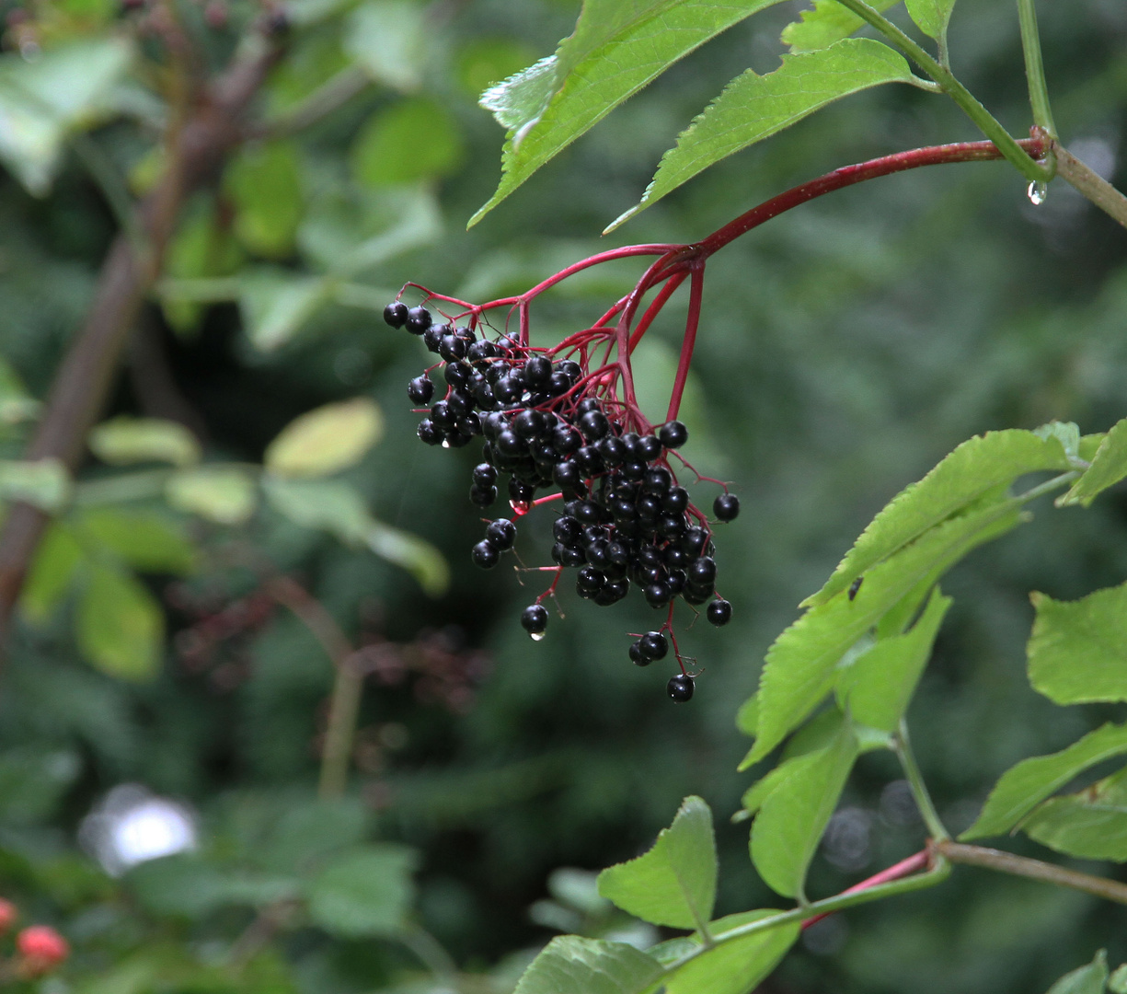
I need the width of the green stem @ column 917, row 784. It measures about 0.3 cm.
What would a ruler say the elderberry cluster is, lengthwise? Around 10.0 cm long.
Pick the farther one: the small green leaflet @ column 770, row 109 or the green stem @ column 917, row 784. Probably the green stem.
